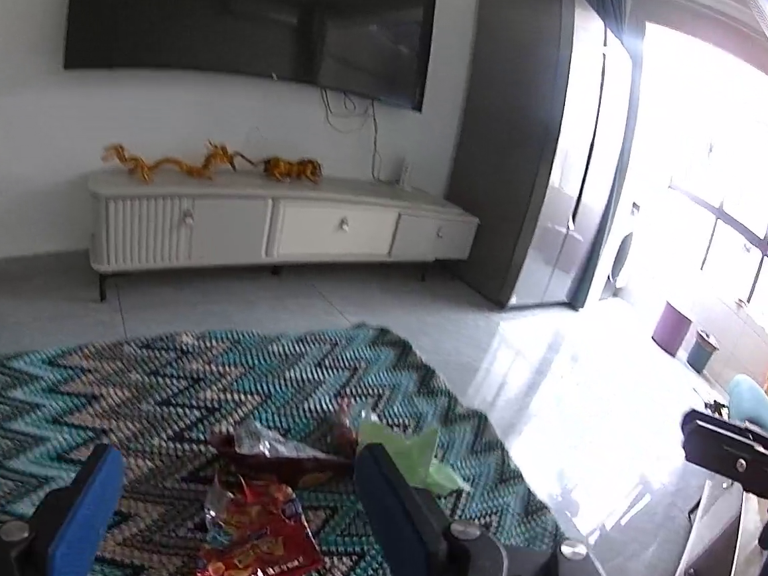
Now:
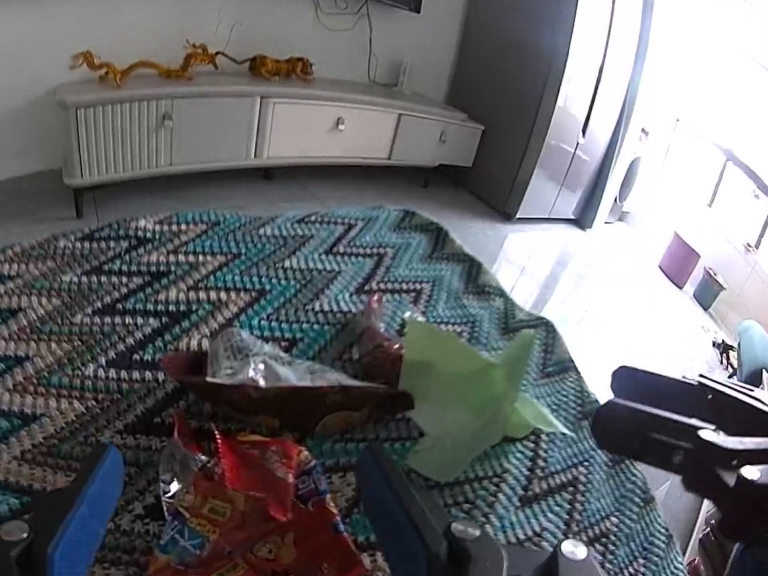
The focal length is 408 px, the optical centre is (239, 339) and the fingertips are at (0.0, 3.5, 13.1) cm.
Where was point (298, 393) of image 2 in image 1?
[288, 461]
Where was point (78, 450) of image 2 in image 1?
[152, 489]
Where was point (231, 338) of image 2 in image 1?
[249, 425]
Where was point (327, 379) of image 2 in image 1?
[306, 453]
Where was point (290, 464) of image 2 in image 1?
[282, 497]
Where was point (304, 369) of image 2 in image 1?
[293, 447]
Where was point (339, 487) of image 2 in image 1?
[312, 518]
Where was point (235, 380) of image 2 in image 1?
[252, 452]
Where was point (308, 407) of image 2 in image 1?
[294, 470]
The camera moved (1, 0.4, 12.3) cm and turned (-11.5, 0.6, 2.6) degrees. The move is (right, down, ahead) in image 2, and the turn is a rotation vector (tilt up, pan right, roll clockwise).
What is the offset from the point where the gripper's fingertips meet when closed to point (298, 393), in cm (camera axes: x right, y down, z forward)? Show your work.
Match in image 1: (288, 461)
Lens distortion: too large to triangulate
Estimated depth ≈ 16.8 cm
Right of the camera = (x − centre x) × depth / focal length = (298 − 239) × 16.8 / 408 = 2.4 cm
Down from the camera = (y − centre y) × depth / focal length = (393 − 339) × 16.8 / 408 = 2.2 cm
From the fingertips = (right, down, depth) − fingertips = (2.4, 2.2, 16.8) − (0.0, 3.5, 13.1) = (2.4, -1.3, 3.7) cm
Would the fingertips close on that exact spot? no
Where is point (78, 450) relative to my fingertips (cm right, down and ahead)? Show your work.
Match in image 1: (152, 489)
Lens distortion: too large to triangulate
Estimated depth ≈ 16.9 cm
Right of the camera ≈ -7.3 cm
Down from the camera ≈ 5.0 cm
From the fingertips = (right, down, depth) − fingertips = (-7.3, 5.0, 16.9) − (0.0, 3.5, 13.1) = (-7.3, 1.5, 3.8) cm
Would the fingertips close on that exact spot? no
